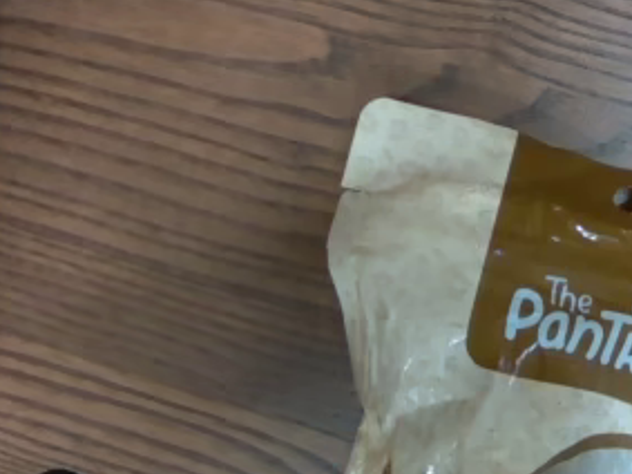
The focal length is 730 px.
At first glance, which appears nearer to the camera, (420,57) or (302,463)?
(420,57)

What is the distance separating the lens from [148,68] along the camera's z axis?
24.0 cm

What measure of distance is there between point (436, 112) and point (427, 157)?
1.4cm

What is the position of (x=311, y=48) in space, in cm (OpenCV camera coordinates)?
(0.0, -5.7, 22.3)

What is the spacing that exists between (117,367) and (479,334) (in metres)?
0.132

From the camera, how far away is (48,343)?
261mm

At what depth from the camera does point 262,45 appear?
0.747 feet

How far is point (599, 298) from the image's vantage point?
0.566 ft

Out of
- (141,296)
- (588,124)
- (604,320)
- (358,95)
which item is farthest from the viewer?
(141,296)

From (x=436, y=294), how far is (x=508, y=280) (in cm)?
1.8

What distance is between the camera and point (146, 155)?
0.243 m

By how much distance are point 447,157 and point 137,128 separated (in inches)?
4.09

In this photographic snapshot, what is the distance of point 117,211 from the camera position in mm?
248

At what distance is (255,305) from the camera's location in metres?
0.237

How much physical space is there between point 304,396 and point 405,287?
0.068m

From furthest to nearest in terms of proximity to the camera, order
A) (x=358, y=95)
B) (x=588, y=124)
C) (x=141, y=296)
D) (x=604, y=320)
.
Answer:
(x=141, y=296), (x=358, y=95), (x=588, y=124), (x=604, y=320)

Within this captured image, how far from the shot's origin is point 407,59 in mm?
214

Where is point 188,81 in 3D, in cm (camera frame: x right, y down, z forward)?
(-3.8, -4.8, 23.6)

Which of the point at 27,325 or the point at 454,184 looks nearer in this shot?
the point at 454,184

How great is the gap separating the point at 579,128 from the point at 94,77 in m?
0.152

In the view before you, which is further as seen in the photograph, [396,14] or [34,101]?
[34,101]

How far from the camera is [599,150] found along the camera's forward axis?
19.9cm

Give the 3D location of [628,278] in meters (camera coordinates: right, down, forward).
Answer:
(0.079, 0.010, 0.173)
